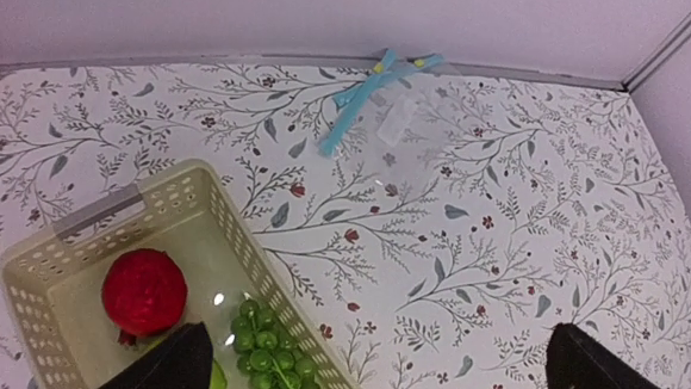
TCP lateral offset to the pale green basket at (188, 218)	18.6 cm left
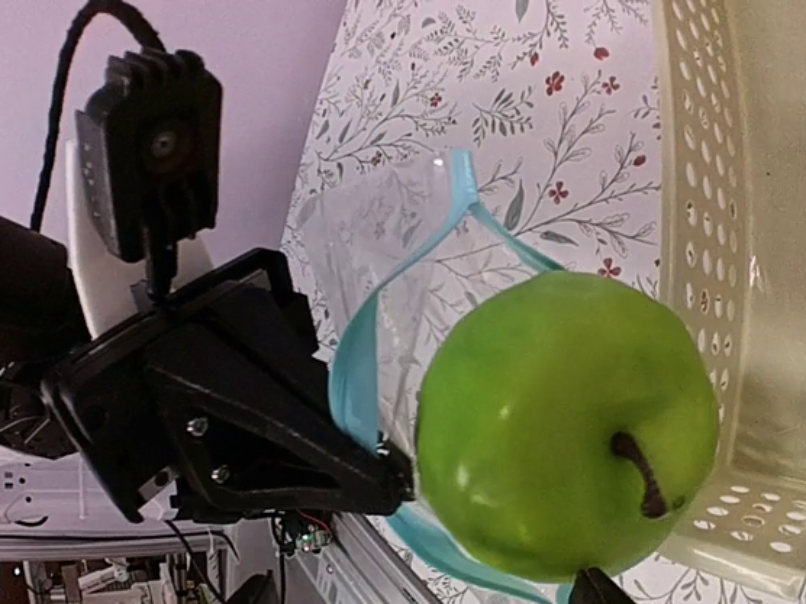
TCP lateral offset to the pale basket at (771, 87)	17.1 cm right
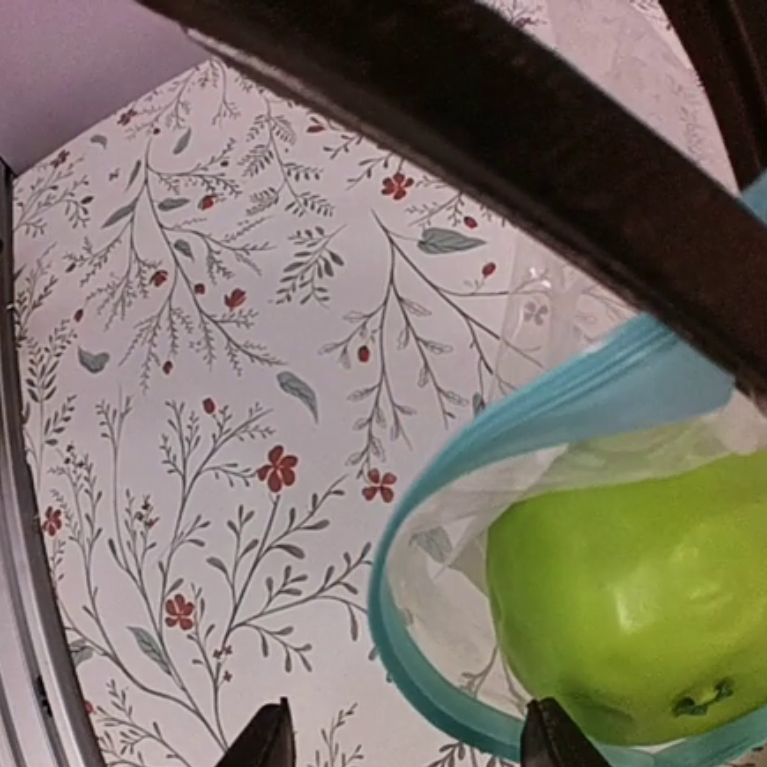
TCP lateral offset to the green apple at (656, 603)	4.0 cm right
